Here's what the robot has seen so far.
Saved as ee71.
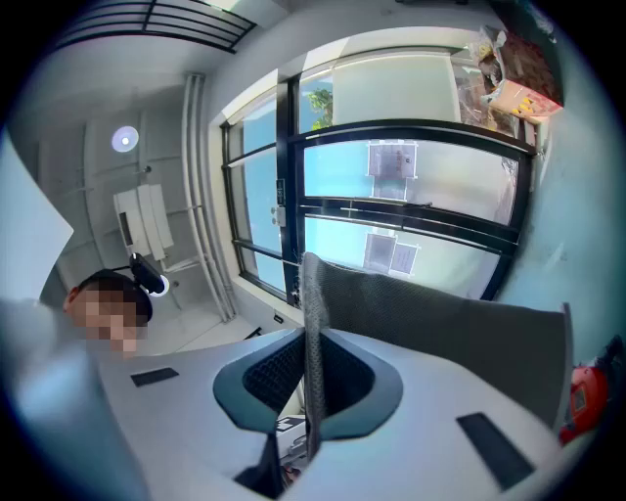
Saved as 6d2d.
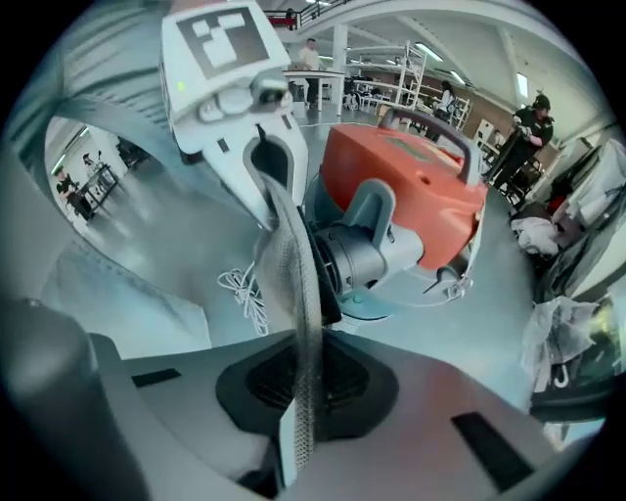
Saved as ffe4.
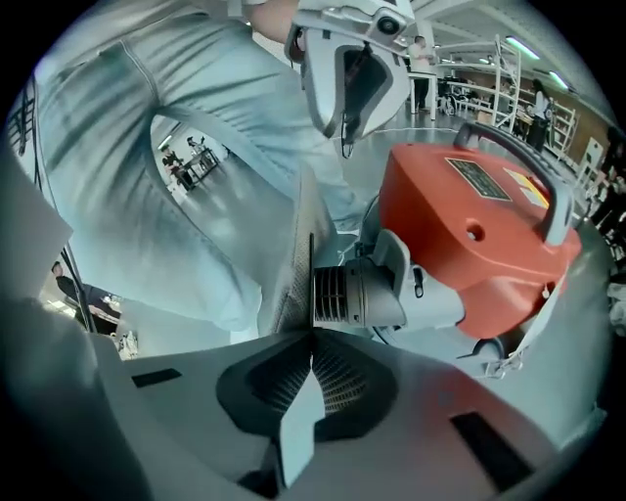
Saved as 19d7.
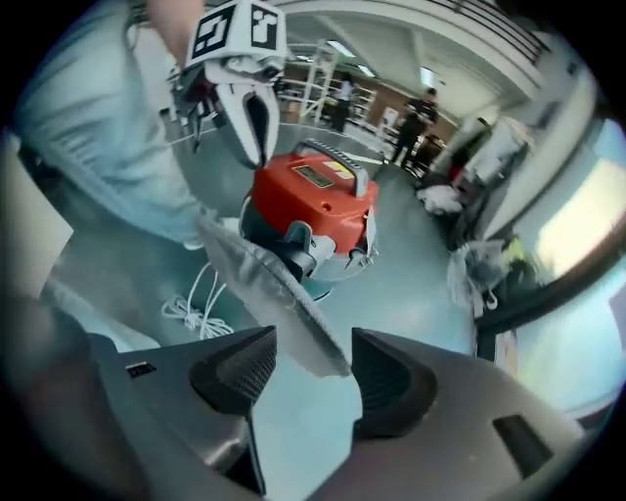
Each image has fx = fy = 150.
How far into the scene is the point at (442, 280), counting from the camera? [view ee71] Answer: 1.20 m
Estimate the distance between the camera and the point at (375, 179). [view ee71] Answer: 1.29 m
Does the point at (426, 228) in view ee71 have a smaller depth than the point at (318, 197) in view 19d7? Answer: No
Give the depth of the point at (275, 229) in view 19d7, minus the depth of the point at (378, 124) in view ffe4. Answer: 0.14 m
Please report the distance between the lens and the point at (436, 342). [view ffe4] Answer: 0.10 m
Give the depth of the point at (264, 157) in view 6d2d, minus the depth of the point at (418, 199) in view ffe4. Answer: 0.06 m
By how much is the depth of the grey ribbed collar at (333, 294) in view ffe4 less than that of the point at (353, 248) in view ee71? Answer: 1.55 m
